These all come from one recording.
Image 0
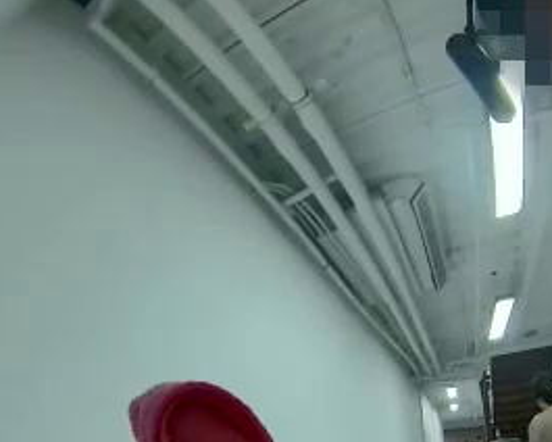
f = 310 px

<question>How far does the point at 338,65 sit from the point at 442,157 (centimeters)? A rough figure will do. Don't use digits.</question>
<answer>Seventy-six centimetres.</answer>
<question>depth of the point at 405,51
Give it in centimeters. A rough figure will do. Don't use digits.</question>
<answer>One hundred thirty-six centimetres.</answer>
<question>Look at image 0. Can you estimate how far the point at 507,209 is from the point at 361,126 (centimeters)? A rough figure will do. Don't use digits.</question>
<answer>Ninety-five centimetres.</answer>
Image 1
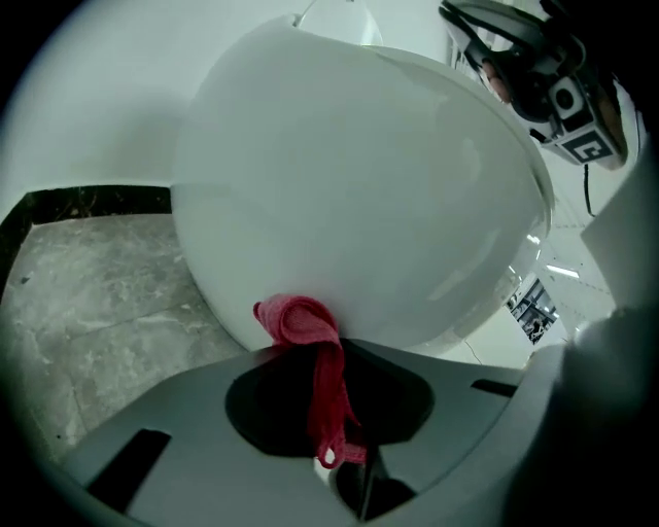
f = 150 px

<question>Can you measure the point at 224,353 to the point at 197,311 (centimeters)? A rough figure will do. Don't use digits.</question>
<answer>Ten centimetres.</answer>
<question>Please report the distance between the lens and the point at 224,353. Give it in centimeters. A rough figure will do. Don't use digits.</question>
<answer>Twenty-one centimetres.</answer>
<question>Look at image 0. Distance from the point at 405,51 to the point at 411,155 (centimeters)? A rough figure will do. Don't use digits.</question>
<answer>Fifty-seven centimetres.</answer>
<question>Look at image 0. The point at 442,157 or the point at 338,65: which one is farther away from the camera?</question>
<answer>The point at 442,157.</answer>
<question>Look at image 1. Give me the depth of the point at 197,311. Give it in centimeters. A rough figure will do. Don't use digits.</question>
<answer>Twenty-four centimetres.</answer>
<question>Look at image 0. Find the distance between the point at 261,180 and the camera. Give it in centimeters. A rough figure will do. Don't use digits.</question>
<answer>One hundred sixty centimetres.</answer>
